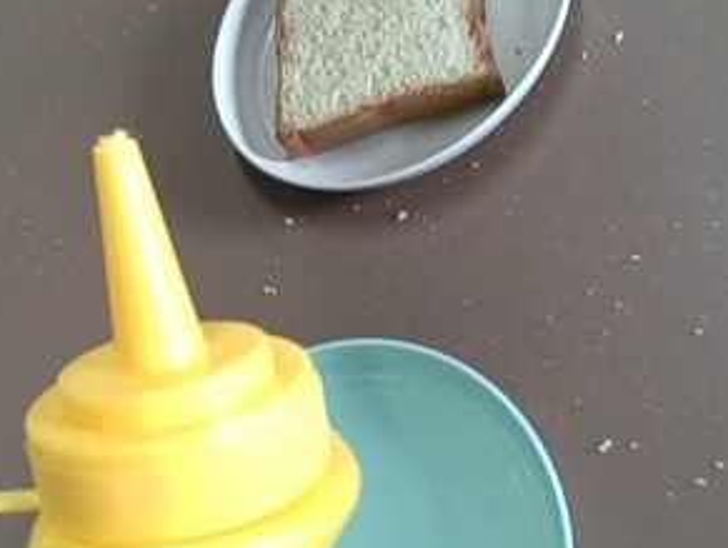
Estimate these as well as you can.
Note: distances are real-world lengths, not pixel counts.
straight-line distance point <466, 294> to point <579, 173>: 74 millimetres
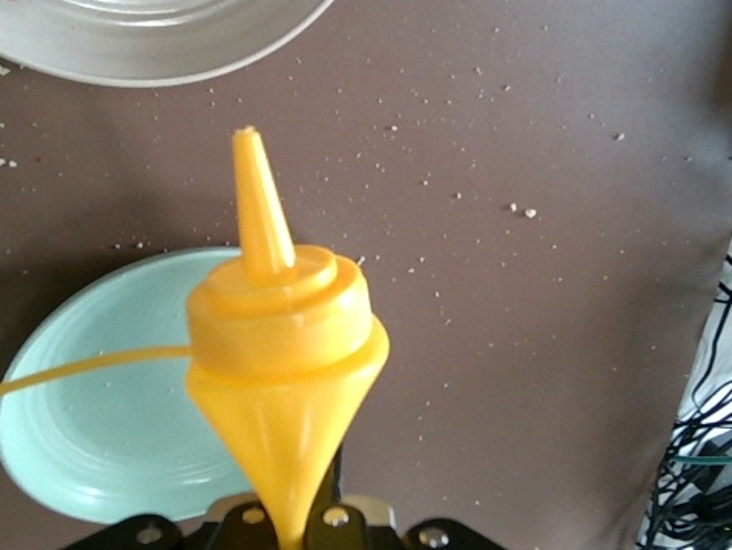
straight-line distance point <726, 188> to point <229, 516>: 501 millimetres
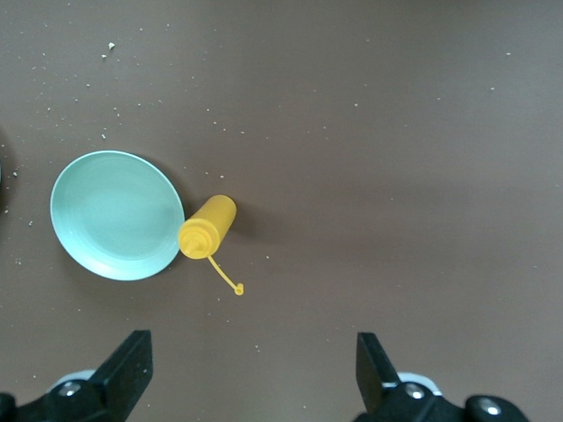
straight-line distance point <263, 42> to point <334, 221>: 269 millimetres
